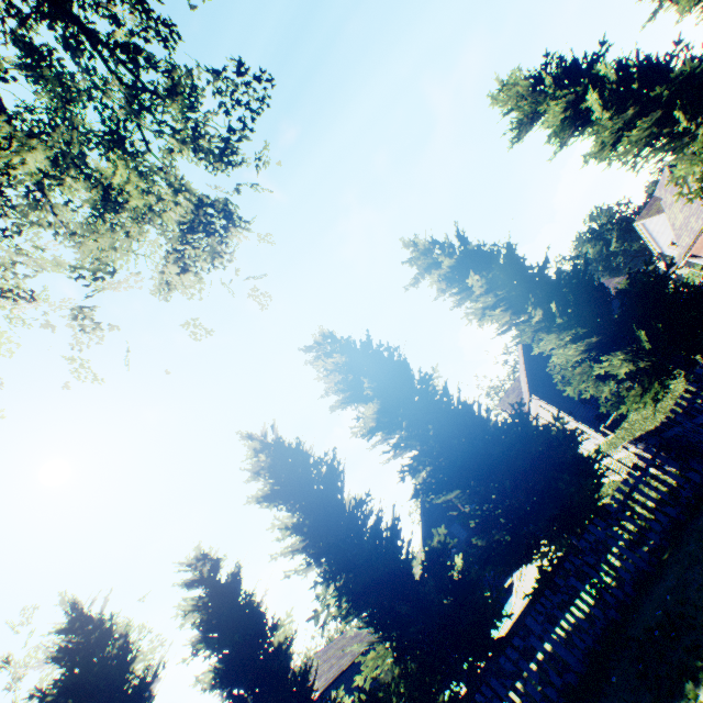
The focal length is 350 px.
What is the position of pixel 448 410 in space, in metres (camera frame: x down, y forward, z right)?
(1.90, 11.36, 3.14)

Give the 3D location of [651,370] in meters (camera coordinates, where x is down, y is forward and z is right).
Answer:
(0.59, 10.84, 9.27)

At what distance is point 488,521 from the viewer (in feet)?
29.2

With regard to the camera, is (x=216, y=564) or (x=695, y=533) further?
(x=216, y=564)

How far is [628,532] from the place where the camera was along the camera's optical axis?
7.70 m

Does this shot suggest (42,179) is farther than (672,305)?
No

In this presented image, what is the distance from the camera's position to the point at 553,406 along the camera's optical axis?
32.6 m

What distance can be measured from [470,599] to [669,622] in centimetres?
550

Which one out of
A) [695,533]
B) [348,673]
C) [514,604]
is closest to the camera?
[695,533]

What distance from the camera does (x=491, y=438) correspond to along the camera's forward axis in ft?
36.6

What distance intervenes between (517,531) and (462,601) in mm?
2885

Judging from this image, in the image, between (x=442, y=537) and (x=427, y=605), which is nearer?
(x=427, y=605)

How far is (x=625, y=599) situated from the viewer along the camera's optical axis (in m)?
7.31

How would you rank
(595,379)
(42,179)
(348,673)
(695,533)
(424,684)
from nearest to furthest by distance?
(695,533), (42,179), (424,684), (595,379), (348,673)

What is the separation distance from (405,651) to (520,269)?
13796 mm

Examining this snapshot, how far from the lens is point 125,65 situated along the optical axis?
20.3 ft

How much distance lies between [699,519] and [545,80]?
694 inches

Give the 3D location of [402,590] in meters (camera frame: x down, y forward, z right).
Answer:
(7.32, 10.77, 1.57)

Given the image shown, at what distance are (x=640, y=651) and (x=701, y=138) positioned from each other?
53.6 feet

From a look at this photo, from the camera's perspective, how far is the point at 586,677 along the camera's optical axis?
7059 mm

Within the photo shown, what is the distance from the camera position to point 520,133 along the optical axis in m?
17.7

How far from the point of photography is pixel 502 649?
9695 millimetres

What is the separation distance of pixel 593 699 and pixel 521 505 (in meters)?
3.75
